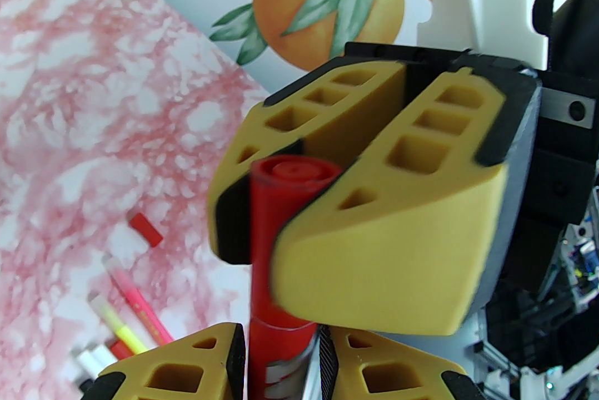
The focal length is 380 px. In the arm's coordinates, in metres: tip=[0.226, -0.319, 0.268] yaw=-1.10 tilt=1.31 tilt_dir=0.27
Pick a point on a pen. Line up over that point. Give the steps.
Pen: pixel (279, 368)
Where the gripper would land: (261, 324)
Error right in the image: about -0.005 m, ignoring height (the point only appears right of the landing spot because of the viewpoint)
Error up in the image: about -0.015 m
Image right, in the arm's axes = (cos(yaw), sin(yaw)) = (cos(-1.10), sin(-1.10)) = (0.454, -0.891)
Image up, in the arm's axes = (-sin(yaw), cos(yaw)) = (0.891, 0.454)
Move = error right * image right + error up * image up = -0.005 * (0.454, -0.891) + (-0.015) * (0.891, 0.454) = (-0.016, -0.002) m
Goal = tip + move = (0.226, -0.319) + (-0.016, -0.002) = (0.210, -0.321) m
Distance to move = sqrt((-0.016)^2 + (-0.002)^2) = 0.016 m
Lined up already (within 0.02 m)? 0.016 < 0.02, so yes
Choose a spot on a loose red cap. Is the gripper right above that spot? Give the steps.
Loose red cap: pixel (145, 229)
Where the gripper would land: (261, 324)
Error right in the image: about 0.037 m, ignoring height (the point only appears left of the landing spot because of the viewpoint)
Error up in the image: about 0.169 m
Image right, in the arm's axes = (cos(yaw), sin(yaw)) = (cos(-1.10), sin(-1.10)) = (0.454, -0.891)
Image up, in the arm's axes = (-sin(yaw), cos(yaw)) = (0.891, 0.454)
Move = error right * image right + error up * image up = 0.037 * (0.454, -0.891) + 0.169 * (0.891, 0.454) = (0.167, 0.044) m
Goal = tip + move = (0.226, -0.319) + (0.167, 0.044) = (0.393, -0.275) m
Distance to move = sqrt(0.167^2 + 0.044^2) = 0.173 m
Lined up (within 0.02 m)? 0.173 >= 0.02, so no
